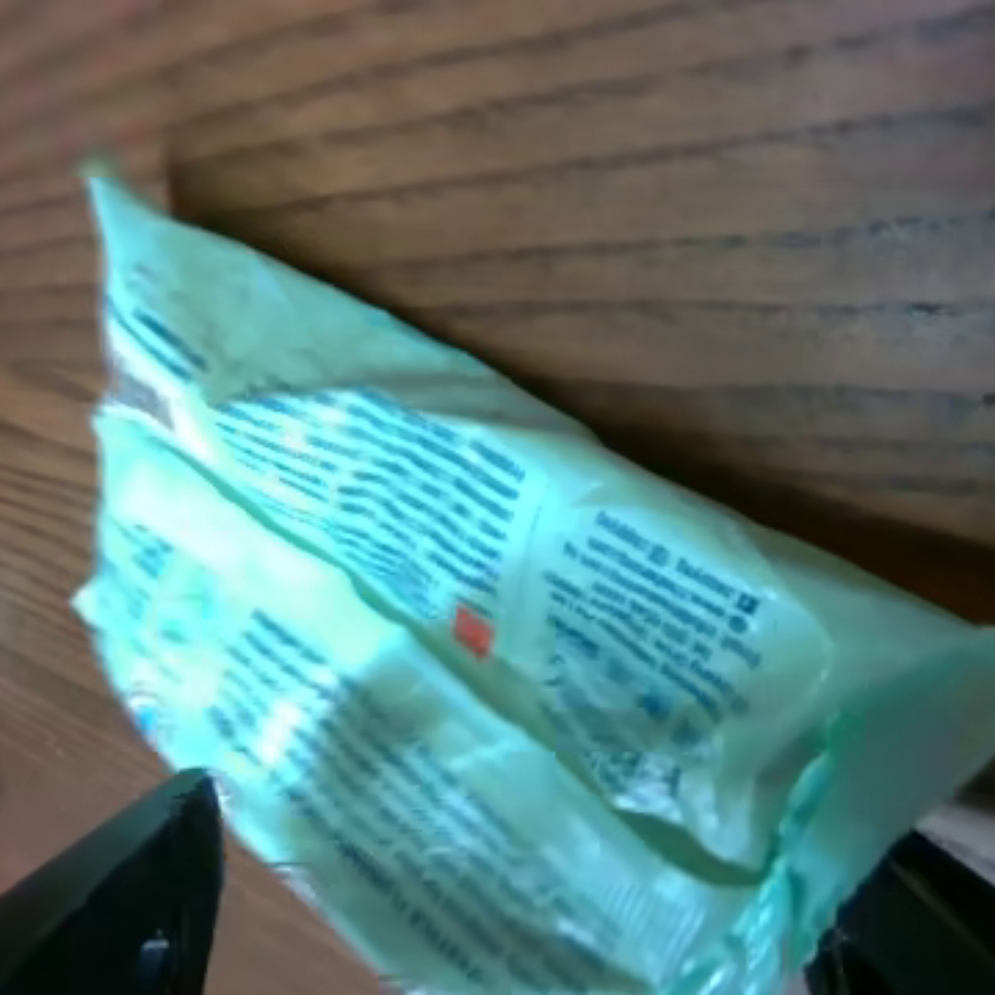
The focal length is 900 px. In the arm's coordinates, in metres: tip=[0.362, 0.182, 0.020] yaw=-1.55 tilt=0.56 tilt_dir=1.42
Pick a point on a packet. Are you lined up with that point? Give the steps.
Packet: at (576, 722)
Going straight down, the gripper lands at: (513, 810)
Offset right in the image ≈ 0.005 m
Offset up in the image ≈ 0.011 m
Image right, in the arm's axes = (cos(yaw), sin(yaw)) = (cos(-1.55), sin(-1.55)) = (0.021, -1.000)
Image up, in the arm's axes = (-sin(yaw), cos(yaw)) = (1.000, 0.021)
Move = offset right * image right + offset up * image up = 0.005 * (0.021, -1.000) + 0.011 * (1.000, 0.021) = (0.011, -0.005) m
Target = tip + move = (0.362, 0.182) + (0.011, -0.005) = (0.373, 0.177) m
Distance to move = sqrt(0.011^2 + (-0.005)^2) = 0.012 m
Lined up (within 0.02 m)? 0.012 < 0.02, so yes
